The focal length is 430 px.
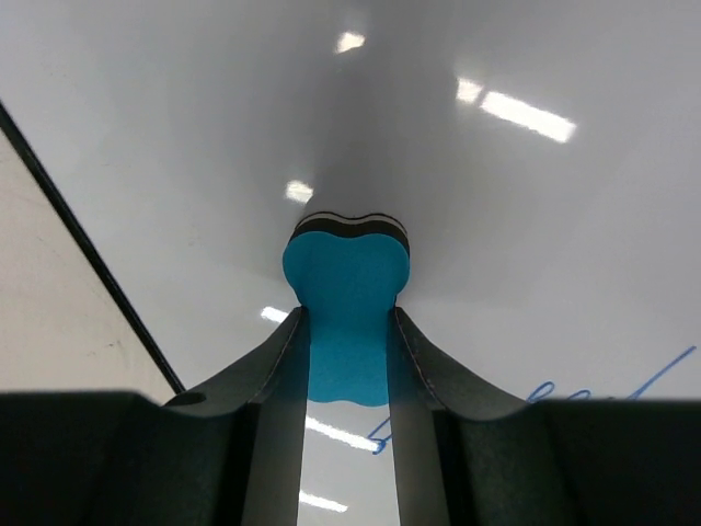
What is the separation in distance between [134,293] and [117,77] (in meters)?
0.08

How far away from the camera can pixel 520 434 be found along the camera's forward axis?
3.9cm

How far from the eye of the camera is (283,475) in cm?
8.5

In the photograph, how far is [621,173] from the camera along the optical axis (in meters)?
0.14

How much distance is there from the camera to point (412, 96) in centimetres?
13.0

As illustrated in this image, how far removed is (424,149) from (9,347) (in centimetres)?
20.7

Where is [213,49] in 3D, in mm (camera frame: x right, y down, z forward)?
(-42, -66, 127)

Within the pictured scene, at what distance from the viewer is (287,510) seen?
9.3cm

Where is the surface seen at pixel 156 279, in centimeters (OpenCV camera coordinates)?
(-7.9, 0.4, 17.1)

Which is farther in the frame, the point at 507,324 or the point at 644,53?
the point at 507,324

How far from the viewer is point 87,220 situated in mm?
160

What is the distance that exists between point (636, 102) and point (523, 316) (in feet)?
0.27

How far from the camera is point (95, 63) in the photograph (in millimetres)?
131

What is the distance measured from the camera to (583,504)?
0.100 feet

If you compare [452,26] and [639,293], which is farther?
[639,293]

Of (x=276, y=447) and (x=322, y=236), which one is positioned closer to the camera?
(x=276, y=447)

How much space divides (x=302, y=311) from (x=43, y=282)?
11.9 cm
